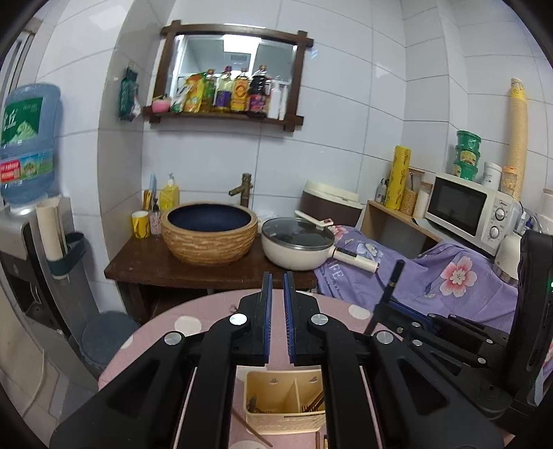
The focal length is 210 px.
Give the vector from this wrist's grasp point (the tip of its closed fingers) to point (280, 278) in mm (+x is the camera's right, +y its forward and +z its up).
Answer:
(14, 588, -159)

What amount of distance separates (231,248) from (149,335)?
1.268 ft

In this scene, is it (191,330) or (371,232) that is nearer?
(191,330)

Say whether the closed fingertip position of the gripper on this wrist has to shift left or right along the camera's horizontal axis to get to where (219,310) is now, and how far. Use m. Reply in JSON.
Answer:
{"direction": "left", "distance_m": 0.155}

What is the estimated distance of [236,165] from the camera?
1001 millimetres

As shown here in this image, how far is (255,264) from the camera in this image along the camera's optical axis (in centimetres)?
78.8

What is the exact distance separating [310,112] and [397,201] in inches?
26.78

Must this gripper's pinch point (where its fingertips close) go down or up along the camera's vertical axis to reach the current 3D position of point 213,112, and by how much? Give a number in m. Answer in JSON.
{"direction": "up", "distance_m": 0.513}

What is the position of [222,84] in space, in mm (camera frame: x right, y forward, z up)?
(-240, 779, 614)

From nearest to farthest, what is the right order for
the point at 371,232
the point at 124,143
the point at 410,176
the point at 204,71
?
the point at 124,143 → the point at 204,71 → the point at 410,176 → the point at 371,232

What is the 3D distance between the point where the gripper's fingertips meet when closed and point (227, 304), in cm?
49.6

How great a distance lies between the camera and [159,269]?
2.155ft

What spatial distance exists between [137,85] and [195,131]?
380 millimetres

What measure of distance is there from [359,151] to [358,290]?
78.3 centimetres

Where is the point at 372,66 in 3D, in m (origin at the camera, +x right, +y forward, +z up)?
(0.578, 0.922, 0.941)

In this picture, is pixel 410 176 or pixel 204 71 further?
pixel 410 176

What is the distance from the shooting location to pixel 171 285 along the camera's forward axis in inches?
24.85

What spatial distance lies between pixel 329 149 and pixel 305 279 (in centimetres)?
70.2

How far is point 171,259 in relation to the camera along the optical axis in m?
0.724

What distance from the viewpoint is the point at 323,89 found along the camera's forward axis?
3.082 feet

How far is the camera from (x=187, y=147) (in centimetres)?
91.5

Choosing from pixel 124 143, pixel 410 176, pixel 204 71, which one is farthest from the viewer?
pixel 410 176

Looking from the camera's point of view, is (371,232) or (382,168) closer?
(382,168)

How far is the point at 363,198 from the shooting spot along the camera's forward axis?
3.999ft

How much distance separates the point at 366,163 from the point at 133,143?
1.240 metres

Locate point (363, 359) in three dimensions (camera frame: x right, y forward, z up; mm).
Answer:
(31, 60, -49)

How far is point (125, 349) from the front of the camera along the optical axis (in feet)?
1.085
